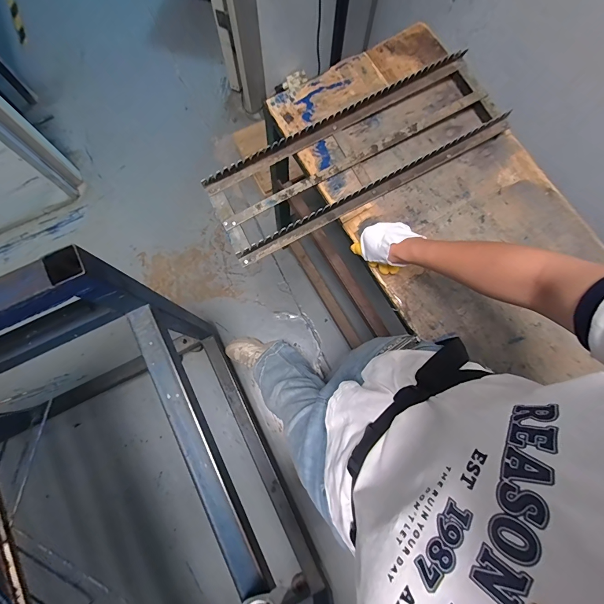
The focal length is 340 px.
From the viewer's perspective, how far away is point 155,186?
4.930ft

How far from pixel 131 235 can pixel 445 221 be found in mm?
1277

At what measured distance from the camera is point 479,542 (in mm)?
190

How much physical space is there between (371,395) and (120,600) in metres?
1.269

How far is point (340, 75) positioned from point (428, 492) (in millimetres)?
754

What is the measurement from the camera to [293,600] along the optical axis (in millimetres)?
1098

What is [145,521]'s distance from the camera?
1.179 m

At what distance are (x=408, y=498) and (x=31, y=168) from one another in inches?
61.87

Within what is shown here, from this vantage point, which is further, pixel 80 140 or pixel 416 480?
pixel 80 140

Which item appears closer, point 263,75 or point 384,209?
point 384,209

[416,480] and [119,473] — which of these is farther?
[119,473]

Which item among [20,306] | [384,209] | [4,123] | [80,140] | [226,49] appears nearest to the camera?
[20,306]

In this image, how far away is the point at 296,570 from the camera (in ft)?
3.768

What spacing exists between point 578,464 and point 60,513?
1.558 meters

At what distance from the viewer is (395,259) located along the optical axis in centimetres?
52.1

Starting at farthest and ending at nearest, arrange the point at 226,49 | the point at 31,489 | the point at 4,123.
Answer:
1. the point at 226,49
2. the point at 31,489
3. the point at 4,123

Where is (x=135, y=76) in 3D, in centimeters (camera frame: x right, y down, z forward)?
(-78.3, -106.1, 160.1)

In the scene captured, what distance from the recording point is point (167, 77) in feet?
5.115

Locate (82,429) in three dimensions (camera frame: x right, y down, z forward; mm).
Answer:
(-827, 482, 1279)

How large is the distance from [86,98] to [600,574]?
82.36 inches

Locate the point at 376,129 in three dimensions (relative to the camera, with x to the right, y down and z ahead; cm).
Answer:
(14.7, -33.9, 66.8)

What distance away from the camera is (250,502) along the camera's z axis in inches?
47.33

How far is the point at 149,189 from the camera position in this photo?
149.8 centimetres
